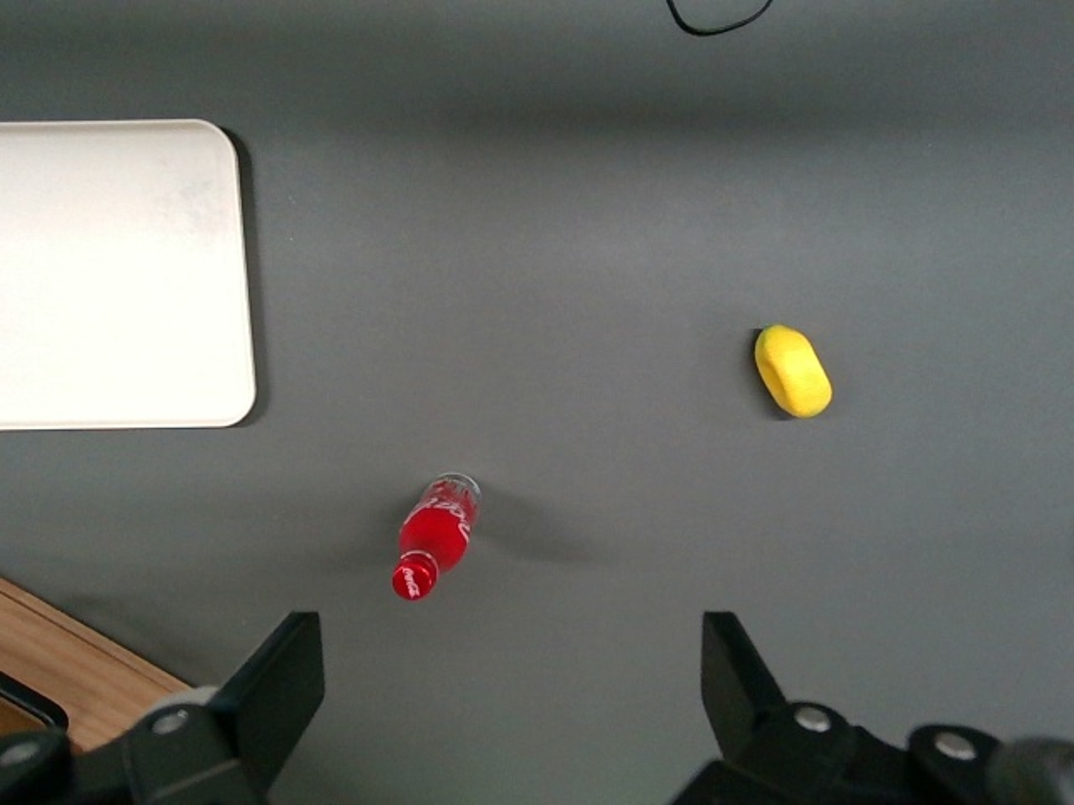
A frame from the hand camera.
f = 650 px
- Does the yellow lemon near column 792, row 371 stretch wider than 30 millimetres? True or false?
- True
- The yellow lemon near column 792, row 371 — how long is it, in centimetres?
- 8.7 centimetres
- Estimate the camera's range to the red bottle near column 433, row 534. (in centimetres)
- 47.7 centimetres
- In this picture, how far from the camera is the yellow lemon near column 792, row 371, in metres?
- 0.544 metres
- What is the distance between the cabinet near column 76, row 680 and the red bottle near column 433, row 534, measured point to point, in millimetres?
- 381 millimetres
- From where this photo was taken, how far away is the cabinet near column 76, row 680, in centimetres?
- 57.2 centimetres
